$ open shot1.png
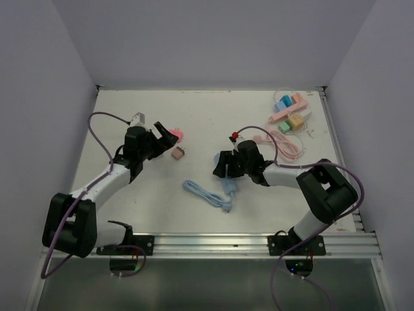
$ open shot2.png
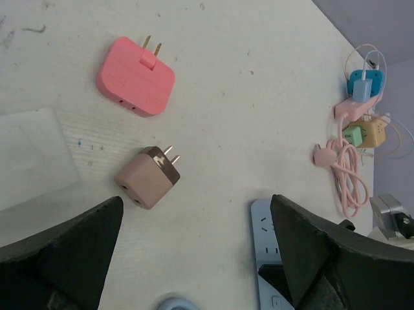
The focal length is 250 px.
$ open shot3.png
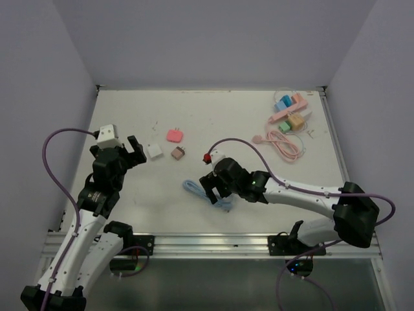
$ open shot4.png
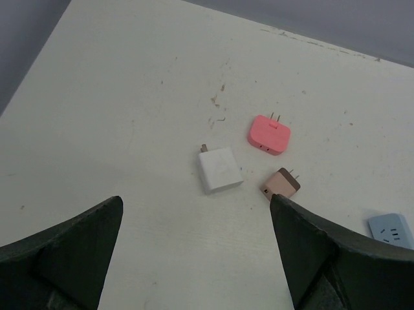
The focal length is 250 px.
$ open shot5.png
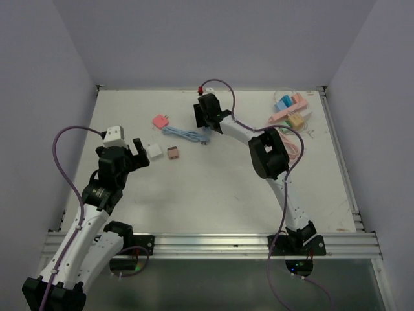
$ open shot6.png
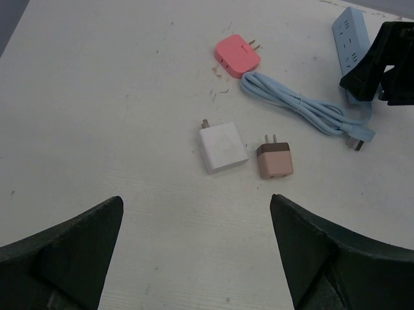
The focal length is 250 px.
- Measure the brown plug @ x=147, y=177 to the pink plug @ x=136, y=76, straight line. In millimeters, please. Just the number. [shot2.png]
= 92
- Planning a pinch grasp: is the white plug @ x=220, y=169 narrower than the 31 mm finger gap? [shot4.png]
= no
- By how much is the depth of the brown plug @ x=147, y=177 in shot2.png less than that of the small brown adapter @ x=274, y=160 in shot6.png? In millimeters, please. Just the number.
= 113
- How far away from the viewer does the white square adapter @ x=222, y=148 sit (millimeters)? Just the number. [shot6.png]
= 322
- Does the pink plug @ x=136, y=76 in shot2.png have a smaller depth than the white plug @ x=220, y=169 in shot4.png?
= yes
